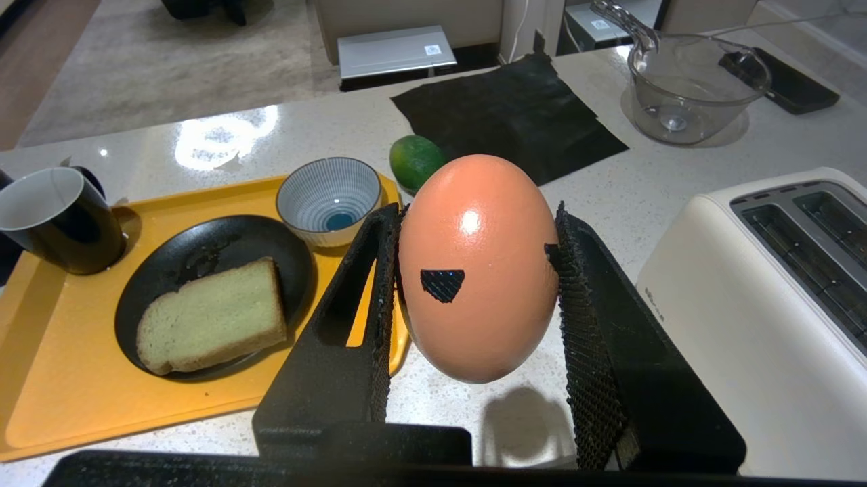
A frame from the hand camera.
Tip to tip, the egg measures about 2.2 in.
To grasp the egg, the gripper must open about 1.4 in.
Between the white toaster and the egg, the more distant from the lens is the white toaster.
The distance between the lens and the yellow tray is 16.1 in.
